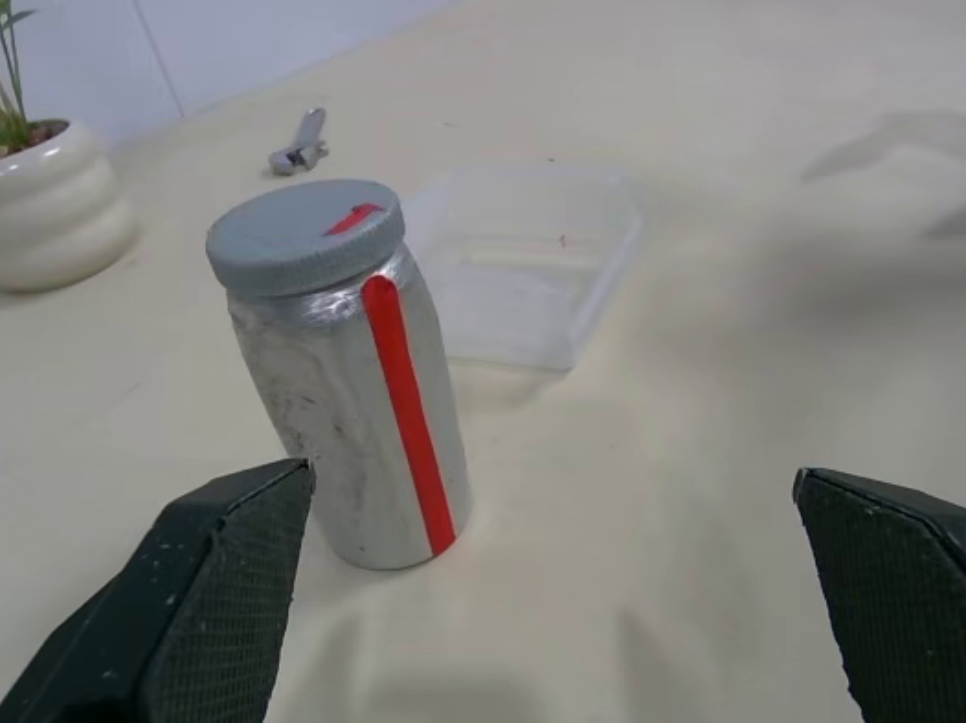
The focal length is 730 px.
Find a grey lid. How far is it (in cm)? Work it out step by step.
Position in the image: (305, 237)
Edges: (209, 258), (403, 216)
Size in pixels = sqrt((403 - 209)^2 + (258 - 216)^2) = 198 px
Real size ≈ 4.8 cm
Distance from the camera = focal length * real size / size in pixels = 730 * 4.8 / 198 = 17.7 cm
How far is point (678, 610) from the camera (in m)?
0.207
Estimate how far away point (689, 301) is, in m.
0.333
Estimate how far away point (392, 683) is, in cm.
20.5
